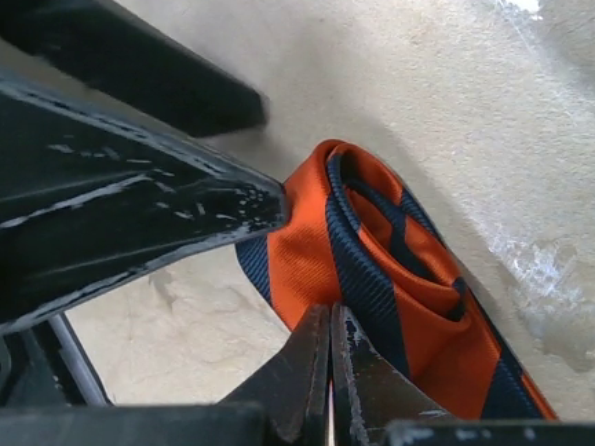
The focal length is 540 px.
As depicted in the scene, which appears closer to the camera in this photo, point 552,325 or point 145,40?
point 552,325

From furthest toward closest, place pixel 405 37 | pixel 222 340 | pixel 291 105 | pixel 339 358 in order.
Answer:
pixel 222 340
pixel 291 105
pixel 405 37
pixel 339 358

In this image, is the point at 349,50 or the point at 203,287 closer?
the point at 349,50

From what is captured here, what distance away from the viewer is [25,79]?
108mm

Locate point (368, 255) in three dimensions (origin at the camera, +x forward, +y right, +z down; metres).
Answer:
(0.135, 0.018, 0.008)

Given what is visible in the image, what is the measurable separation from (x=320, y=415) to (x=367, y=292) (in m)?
0.061

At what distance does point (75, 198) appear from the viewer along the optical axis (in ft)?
0.411

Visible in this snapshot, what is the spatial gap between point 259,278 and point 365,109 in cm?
6.5

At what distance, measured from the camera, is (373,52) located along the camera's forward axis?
175 mm

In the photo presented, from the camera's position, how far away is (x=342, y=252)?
0.454 ft

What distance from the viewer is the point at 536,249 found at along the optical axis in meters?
0.142

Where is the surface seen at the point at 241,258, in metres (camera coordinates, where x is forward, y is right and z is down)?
(0.161, -0.016, 0.010)

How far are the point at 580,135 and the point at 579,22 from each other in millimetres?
29

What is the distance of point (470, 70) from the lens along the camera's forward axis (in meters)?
0.155

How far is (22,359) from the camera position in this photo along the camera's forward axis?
30.5cm

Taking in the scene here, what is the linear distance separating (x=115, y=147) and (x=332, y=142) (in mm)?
61

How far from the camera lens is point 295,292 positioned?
0.149 m

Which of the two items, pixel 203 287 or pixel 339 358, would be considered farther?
pixel 203 287

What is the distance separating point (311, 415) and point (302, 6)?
0.156m

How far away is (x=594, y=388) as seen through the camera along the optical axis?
0.132 meters

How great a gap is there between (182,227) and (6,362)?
226mm

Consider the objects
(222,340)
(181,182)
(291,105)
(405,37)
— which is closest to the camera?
(181,182)

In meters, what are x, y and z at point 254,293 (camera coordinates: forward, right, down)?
(0.206, -0.016, 0.027)
